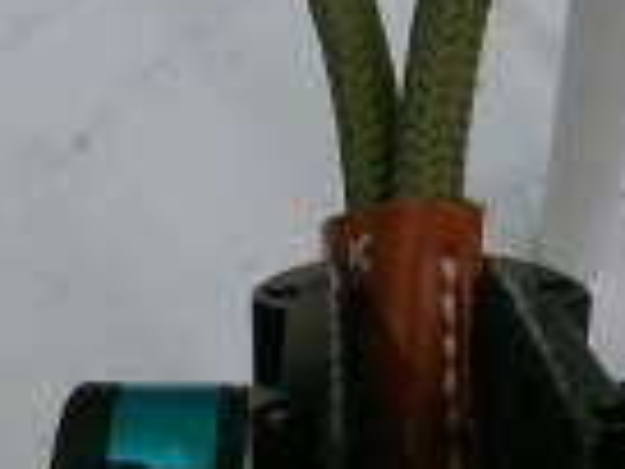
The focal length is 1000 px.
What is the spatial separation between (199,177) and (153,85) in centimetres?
4.5

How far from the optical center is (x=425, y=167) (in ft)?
0.34

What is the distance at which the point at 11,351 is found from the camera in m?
0.33

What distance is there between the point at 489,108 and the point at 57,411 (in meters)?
0.18

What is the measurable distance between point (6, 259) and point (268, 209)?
94mm

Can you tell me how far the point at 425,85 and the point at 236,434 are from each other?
0.135ft

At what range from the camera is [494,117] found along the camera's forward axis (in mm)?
344

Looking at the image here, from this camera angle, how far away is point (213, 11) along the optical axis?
38.5 cm

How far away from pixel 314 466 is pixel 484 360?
0.03 m

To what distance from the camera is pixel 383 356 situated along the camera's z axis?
0.10m

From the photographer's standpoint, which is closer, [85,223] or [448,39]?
[448,39]

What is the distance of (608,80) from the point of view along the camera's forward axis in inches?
8.60

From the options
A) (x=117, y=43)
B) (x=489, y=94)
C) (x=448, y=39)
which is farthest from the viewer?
(x=117, y=43)

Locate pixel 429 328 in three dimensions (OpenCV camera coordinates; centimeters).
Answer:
(1.2, 1.0, 10.1)

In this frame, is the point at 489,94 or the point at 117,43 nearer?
the point at 489,94

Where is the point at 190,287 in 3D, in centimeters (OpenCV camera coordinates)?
(-4.1, 1.8, 33.3)

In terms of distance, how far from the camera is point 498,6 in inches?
14.34

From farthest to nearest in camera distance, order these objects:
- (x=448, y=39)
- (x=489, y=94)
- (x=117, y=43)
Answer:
(x=117, y=43) > (x=489, y=94) > (x=448, y=39)

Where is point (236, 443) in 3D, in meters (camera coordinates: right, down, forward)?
(-0.006, 0.018, 0.083)

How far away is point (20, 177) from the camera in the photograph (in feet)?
1.20

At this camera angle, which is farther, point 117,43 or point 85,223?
point 117,43

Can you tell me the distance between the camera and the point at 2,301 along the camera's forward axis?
1.121 ft

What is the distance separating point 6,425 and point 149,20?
0.16m
